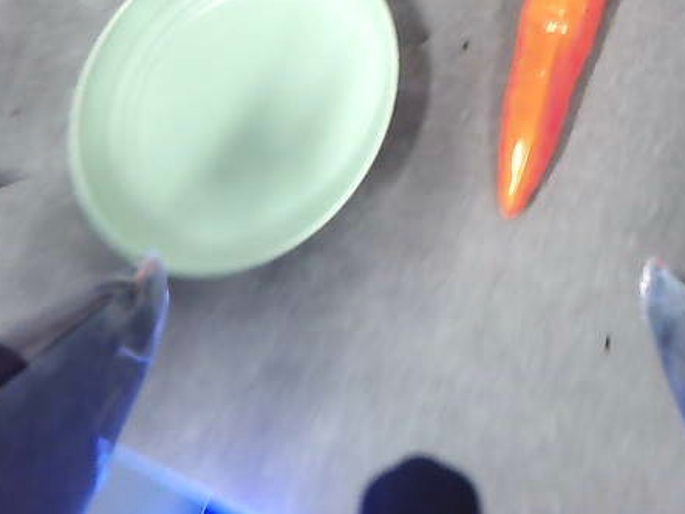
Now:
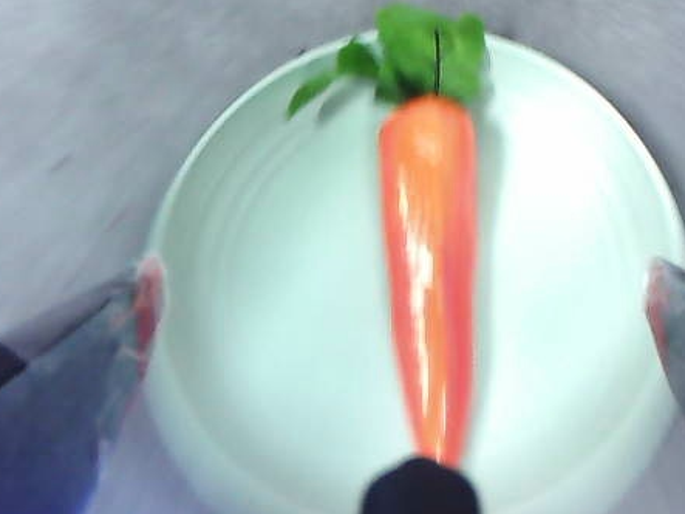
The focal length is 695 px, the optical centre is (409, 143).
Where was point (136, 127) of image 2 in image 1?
[59, 70]
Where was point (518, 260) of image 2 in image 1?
[312, 74]
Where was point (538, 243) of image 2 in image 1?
[323, 59]
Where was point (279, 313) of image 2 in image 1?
[169, 153]
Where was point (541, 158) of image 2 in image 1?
[317, 6]
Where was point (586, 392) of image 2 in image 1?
[363, 138]
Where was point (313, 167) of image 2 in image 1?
[175, 59]
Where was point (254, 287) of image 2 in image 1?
[151, 143]
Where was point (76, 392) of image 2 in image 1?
on the gripper
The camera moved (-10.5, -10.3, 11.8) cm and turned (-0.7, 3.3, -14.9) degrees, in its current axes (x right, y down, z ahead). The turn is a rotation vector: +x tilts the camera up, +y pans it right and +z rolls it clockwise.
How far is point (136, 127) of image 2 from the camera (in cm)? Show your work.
In image 1: (59, 70)
Lens distortion: small
With the camera's turn undone = (59, 70) rotated by (0.7, -3.3, 14.9) degrees = (40, -37)
Disparity in y = -37 - 127 = -164 px
Pixels from centre = -37 - 143 = -180 px
Depth = (focal length * move down - pixels from centre * move ahead) / disparity = (695 * (-10.3) - (-180) * 11.8) / (-164) = (-7158.5 - (-2124)) / (-164) = -5034.5 / (-164) = 30.7 cm
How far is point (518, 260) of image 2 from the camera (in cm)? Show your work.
In image 1: (312, 74)
Lens distortion: small
With the camera's turn undone = (312, 74) rotated by (0.7, -3.3, 14.9) degrees = (294, 37)
Disparity in x = 294 - 518 = -224 px
Pixels from centre = 294 - 409 = -115 px
Depth = (focal length * move right - pixels from centre * move ahead) / disparity = (695 * (-10.5) - (-115) * 11.8) / (-224) = (-7297.5 - (-1357)) / (-224) = -5940.5 / (-224) = 26.5 cm
